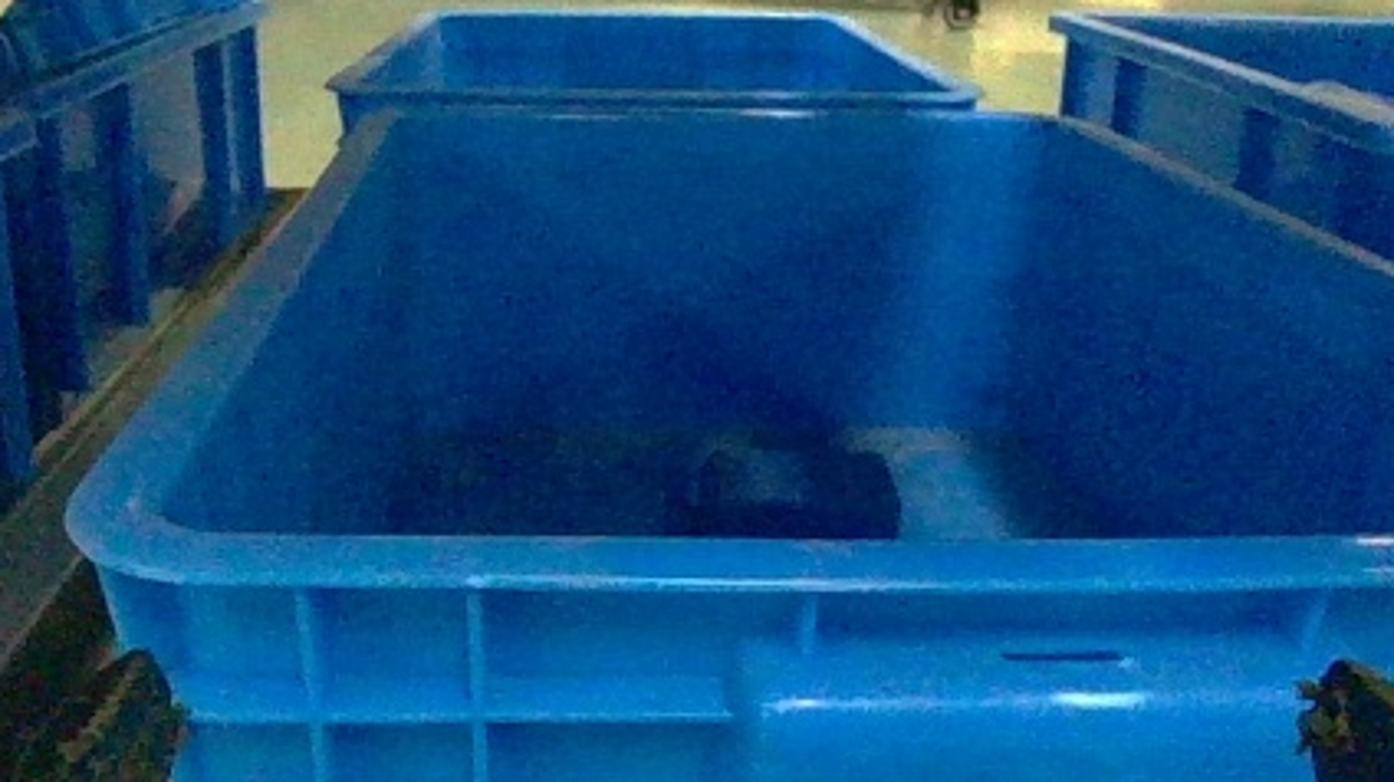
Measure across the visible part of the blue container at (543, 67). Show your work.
Actual size ≈ 33.4 cm
Edges: (339, 73), (908, 58)
Apparent size = √((908 - 339)² + (73 - 58)²) = 569 px
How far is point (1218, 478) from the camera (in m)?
0.451
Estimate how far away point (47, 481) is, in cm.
56.9
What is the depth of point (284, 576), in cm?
19.6
